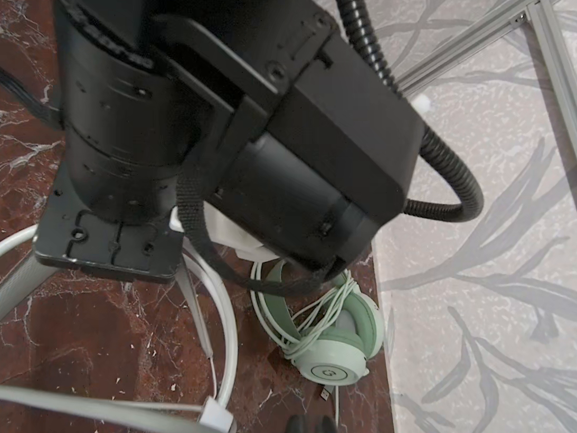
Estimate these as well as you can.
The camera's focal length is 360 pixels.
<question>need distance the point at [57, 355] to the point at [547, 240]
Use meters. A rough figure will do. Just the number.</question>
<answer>0.66</answer>
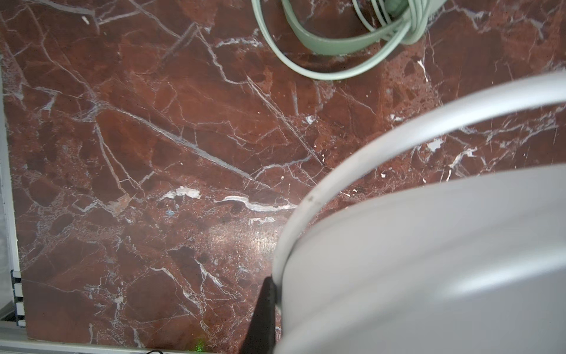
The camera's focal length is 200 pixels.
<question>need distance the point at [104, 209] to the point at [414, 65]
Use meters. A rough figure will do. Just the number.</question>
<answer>0.44</answer>
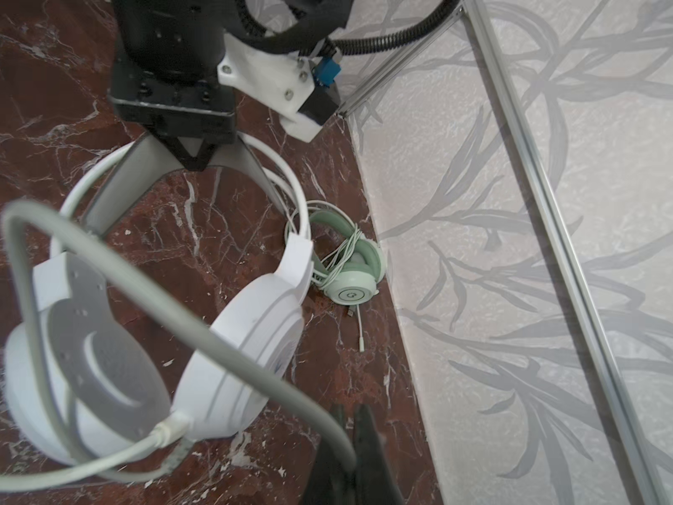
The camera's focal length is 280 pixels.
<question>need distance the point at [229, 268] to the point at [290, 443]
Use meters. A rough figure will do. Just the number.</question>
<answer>0.27</answer>
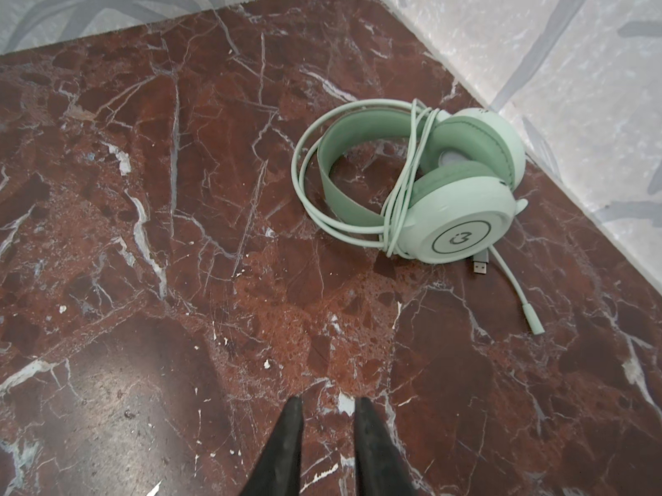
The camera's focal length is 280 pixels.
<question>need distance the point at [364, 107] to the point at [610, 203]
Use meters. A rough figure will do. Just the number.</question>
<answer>0.34</answer>
